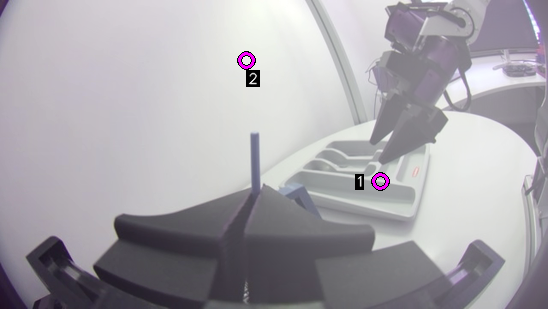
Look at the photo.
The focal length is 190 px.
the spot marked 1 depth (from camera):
36 cm.
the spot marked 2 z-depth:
79 cm.
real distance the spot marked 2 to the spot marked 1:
70 cm.
